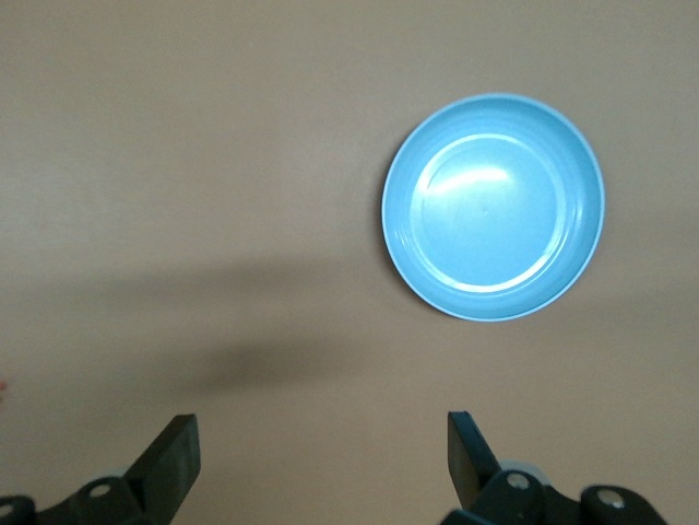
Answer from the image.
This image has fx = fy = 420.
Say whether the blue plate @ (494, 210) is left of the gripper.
no
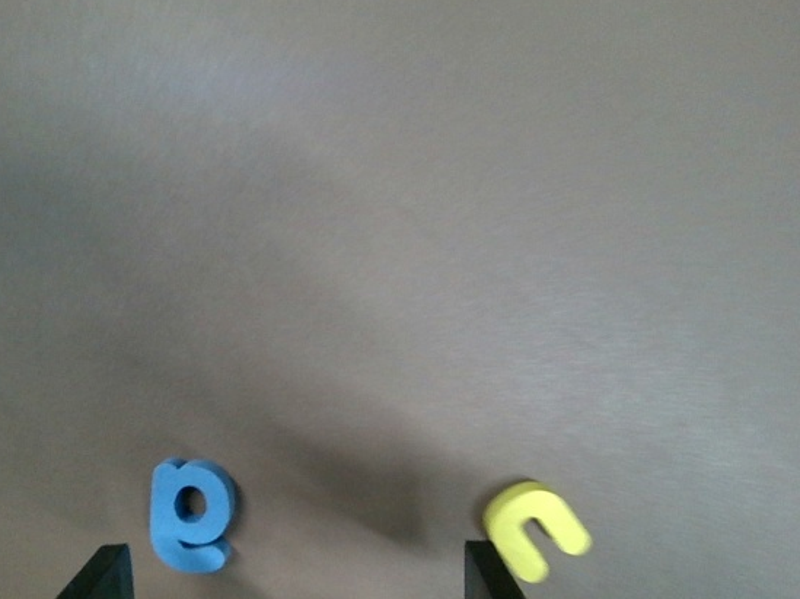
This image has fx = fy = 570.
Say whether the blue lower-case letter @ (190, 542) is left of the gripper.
yes
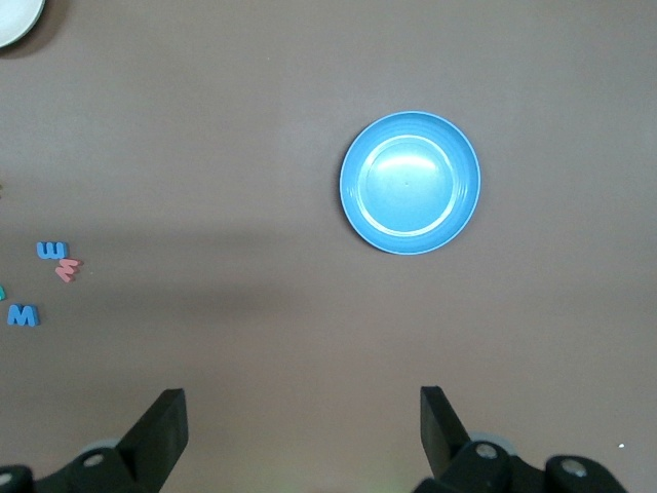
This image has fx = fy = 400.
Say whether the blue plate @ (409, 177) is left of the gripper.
no
